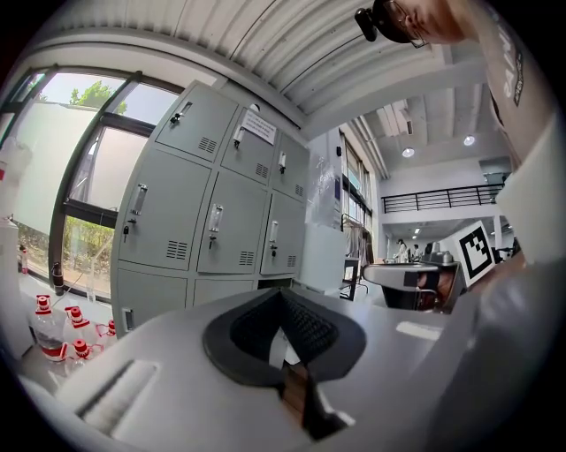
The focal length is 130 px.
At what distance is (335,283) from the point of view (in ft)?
3.392

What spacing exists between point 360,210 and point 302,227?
171.73 inches

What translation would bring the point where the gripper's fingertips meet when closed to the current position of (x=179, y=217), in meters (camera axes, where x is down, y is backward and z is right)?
(-0.080, -0.308, -0.380)

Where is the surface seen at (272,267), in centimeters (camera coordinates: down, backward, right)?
(22.5, -67.5, -4.8)

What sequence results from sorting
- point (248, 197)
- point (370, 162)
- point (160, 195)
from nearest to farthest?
point (160, 195) < point (248, 197) < point (370, 162)

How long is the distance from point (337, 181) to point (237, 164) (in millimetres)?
2258

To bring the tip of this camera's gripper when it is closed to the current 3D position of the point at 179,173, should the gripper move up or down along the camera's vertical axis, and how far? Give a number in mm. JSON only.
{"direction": "up", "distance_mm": 249}

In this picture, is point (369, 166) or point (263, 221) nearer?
point (263, 221)

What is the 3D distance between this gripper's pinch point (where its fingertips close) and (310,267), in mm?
770

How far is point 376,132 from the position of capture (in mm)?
4114

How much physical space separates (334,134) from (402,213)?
576.0 centimetres

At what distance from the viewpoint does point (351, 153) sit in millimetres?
4459

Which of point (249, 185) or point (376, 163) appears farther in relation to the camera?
point (376, 163)

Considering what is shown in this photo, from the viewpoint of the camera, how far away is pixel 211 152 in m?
0.497

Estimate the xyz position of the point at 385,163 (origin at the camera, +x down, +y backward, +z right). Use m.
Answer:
(-3.258, -5.691, 5.467)

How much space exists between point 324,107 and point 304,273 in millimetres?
2072

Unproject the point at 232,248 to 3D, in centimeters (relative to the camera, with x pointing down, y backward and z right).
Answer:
(10.1, -54.4, -21.2)

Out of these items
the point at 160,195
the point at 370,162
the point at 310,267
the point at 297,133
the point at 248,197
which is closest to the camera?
the point at 160,195

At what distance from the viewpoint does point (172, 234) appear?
0.399 meters

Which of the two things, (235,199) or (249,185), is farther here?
(249,185)

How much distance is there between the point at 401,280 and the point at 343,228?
2.645 meters

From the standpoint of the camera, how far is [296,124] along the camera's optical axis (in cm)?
164.7

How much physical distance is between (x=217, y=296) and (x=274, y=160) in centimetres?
75.1

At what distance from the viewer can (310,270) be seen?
821mm

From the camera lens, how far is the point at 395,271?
0.435ft

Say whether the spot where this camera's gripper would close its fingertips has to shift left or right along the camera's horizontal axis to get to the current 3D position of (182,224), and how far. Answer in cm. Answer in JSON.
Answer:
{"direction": "left", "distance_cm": 37.3}

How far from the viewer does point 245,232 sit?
0.591 metres
